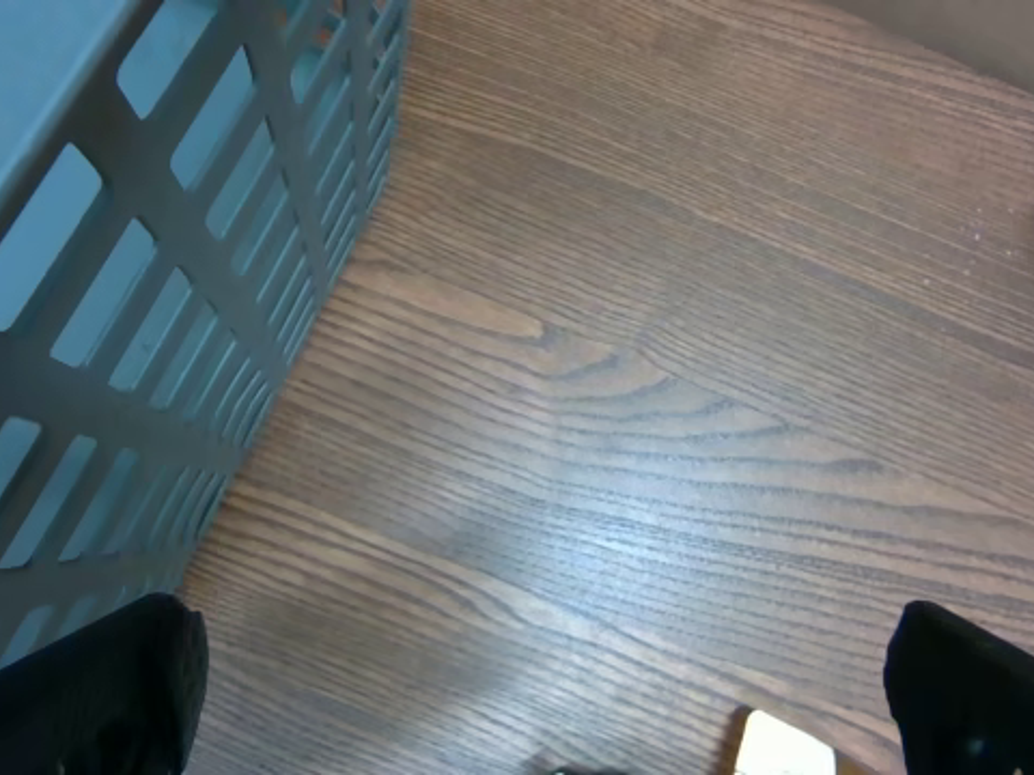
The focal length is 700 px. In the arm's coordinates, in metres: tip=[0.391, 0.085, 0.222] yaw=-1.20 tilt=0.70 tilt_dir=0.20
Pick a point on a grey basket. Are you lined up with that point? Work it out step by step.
Grey basket: at (100, 453)
Going straight down, the gripper lands at: (450, 580)
Gap right in the picture ≈ -0.082 m
Gap up in the picture ≈ 0.031 m
Picture right, in the arm's axes = (cos(yaw), sin(yaw)) = (cos(-1.20), sin(-1.20)) = (0.362, -0.932)
Picture up, in the arm's axes = (-sin(yaw), cos(yaw)) = (0.932, 0.362)
Move = gap right × picture right + gap up × picture up = -0.082 × (0.362, -0.932) + 0.031 × (0.932, 0.362) = (-0.001, 0.088) m
Target = tip + move = (0.391, 0.085) + (-0.001, 0.088) = (0.390, 0.173) m
Distance to move = √((-0.001)² + 0.088²) = 0.088 m
Lined up (within 0.02 m)? 0.088 ≥ 0.02, so no
